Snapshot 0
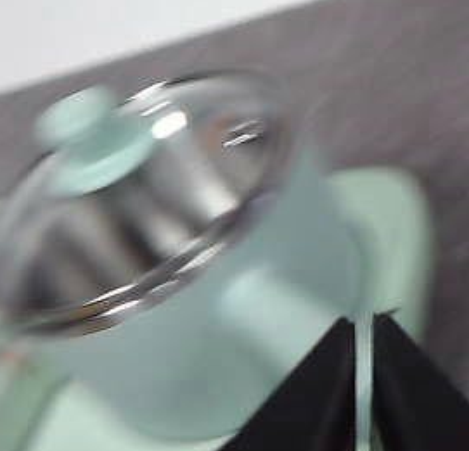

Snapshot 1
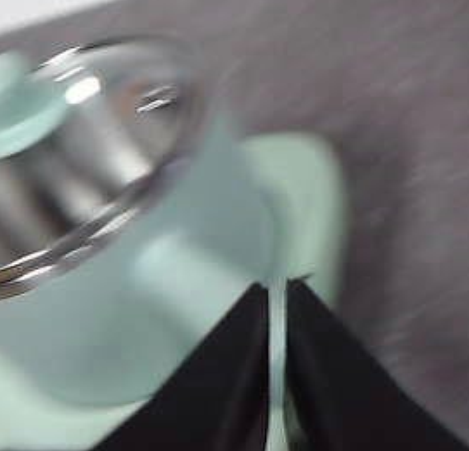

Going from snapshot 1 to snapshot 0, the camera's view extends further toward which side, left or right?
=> left
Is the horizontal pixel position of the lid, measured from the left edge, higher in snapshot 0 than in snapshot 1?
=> yes
